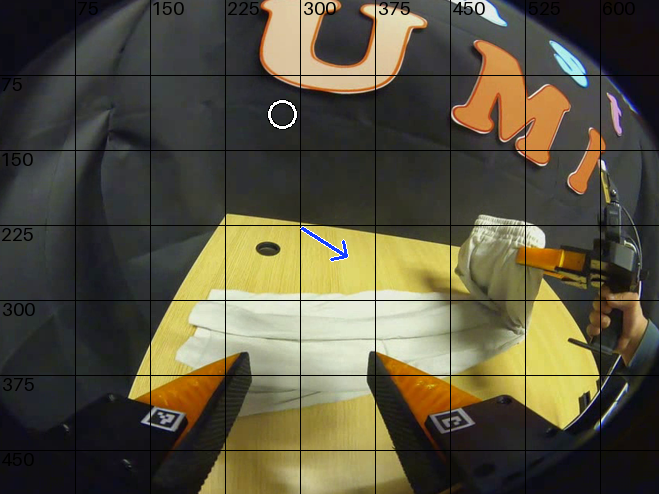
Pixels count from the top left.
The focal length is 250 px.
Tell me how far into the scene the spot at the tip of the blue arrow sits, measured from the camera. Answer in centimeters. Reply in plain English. Estimated at 59.1 cm.
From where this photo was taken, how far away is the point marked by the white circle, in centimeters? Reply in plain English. That's 43.5 cm.
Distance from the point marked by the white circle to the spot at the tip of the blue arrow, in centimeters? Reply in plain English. Best guess: 39.5 cm.
